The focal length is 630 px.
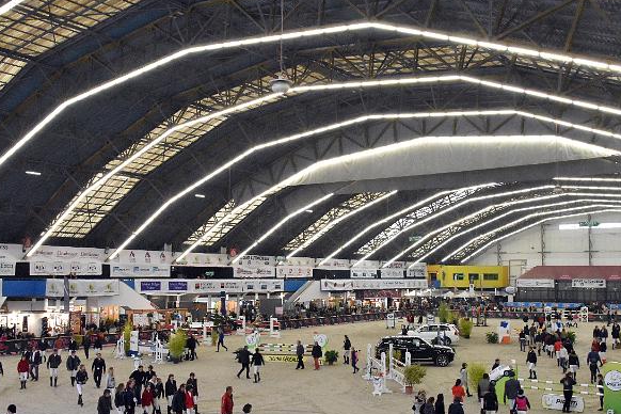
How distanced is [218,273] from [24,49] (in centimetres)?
3040

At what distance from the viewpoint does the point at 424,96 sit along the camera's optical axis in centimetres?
3682

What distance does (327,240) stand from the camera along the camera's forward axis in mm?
66035

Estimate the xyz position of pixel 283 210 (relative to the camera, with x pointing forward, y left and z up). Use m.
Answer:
(52.72, 2.26, -0.32)

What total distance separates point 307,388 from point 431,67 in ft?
55.9

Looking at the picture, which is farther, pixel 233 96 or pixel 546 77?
pixel 233 96

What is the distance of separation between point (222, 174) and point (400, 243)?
3761cm

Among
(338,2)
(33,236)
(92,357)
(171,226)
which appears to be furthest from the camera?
(171,226)

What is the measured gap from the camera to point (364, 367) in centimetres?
2913

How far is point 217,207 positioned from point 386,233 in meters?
29.9

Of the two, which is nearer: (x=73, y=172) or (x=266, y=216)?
(x=73, y=172)

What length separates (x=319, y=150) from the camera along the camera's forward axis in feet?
141

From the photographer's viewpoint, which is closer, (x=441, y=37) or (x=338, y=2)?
(x=441, y=37)

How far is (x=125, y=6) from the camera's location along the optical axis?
2551 centimetres

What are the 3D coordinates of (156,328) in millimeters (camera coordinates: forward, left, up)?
(43569, 10658, -8379)

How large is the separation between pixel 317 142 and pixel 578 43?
2358 cm

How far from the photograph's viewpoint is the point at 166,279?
49912 mm

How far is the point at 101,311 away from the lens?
45634mm

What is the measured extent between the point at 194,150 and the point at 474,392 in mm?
26382

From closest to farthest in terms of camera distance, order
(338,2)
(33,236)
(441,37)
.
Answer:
(441,37) < (338,2) < (33,236)

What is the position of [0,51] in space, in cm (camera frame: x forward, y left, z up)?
(2608, 1263, 632)

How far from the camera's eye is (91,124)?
34.4m

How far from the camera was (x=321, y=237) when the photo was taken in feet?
211
